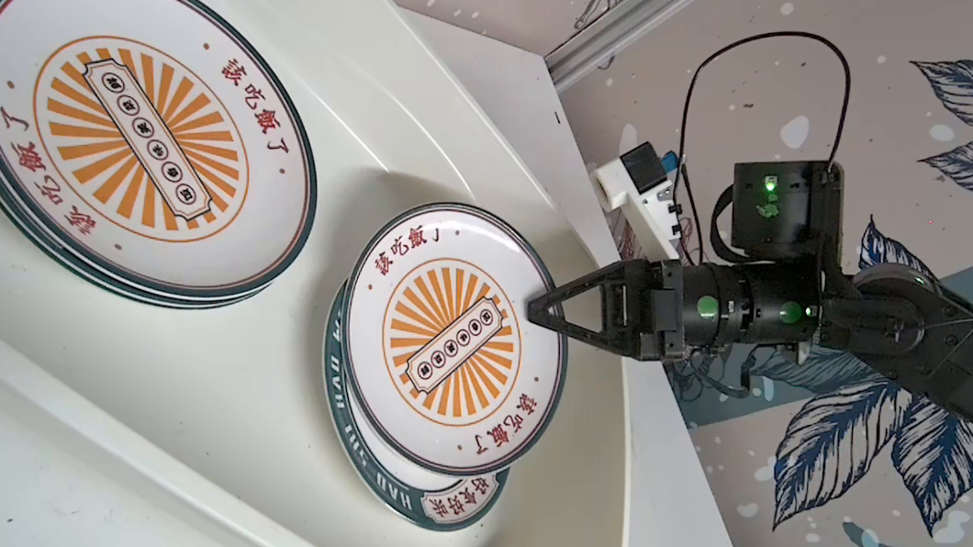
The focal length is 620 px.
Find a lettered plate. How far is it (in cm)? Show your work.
Position in the image: (457, 371)
Endpoints: (455, 204), (455, 475)
Span in pixels = 475 - 204 = 271 px
Physical span ≈ 17.9 cm
Depth = focal length × physical span / span in pixels = 620 × 17.9 / 271 = 41.0 cm
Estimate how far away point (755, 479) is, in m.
0.80
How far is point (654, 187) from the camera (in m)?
0.45
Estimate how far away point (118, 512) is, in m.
0.28
